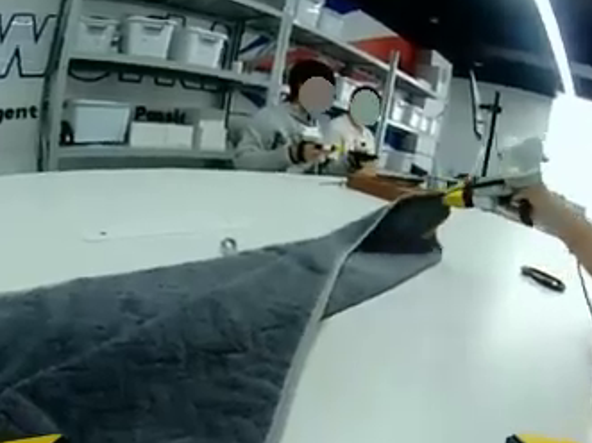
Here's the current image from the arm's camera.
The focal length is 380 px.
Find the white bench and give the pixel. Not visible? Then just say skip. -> [419, 386]
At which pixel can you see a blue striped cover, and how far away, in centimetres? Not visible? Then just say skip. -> skip
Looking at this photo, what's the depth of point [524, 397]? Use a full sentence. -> Relative to the camera, point [524, 397] sits at a depth of 28 centimetres.
